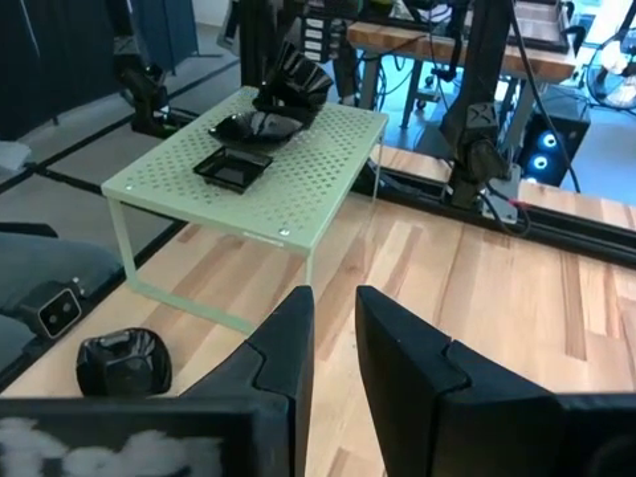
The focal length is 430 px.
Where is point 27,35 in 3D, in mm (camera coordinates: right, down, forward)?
(-1674, -1171, 2382)

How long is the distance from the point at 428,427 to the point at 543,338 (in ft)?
1.709

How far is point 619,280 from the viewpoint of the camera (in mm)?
600

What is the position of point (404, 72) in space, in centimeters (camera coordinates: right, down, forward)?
(57.0, -109.5, 284.3)

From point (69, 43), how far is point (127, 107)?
20.82 inches

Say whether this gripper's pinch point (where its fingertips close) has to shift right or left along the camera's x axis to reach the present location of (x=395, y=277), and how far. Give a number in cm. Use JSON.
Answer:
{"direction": "right", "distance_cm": 9.5}

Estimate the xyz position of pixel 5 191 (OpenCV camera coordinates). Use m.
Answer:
(-1.604, -0.242, 2.133)

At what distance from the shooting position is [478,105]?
58.3 cm

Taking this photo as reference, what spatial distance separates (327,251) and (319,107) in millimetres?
193

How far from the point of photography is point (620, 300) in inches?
22.45

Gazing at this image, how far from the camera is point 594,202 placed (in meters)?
0.749

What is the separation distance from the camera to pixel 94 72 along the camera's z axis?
9.562ft

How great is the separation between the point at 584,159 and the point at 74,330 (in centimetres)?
307.6

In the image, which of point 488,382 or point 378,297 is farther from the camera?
point 378,297

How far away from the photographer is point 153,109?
2.657ft

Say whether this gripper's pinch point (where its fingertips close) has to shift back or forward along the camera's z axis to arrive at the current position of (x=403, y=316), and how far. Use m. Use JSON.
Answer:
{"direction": "back", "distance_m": 0.022}

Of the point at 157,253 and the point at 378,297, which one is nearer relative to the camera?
the point at 378,297

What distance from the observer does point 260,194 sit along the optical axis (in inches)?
17.06

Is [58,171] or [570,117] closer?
[570,117]

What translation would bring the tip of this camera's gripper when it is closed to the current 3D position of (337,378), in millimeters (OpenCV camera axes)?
(13, 128, 341)

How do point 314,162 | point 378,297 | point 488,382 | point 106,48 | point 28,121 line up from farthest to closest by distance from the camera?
point 106,48 → point 28,121 → point 314,162 → point 378,297 → point 488,382

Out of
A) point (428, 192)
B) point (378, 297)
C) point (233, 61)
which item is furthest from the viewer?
point (233, 61)

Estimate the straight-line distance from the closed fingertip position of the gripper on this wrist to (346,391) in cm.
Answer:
35.9

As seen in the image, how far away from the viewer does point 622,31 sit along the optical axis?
334.7 cm

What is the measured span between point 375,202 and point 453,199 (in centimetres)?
12.1

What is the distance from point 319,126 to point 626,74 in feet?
12.436

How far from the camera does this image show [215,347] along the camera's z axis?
468 millimetres
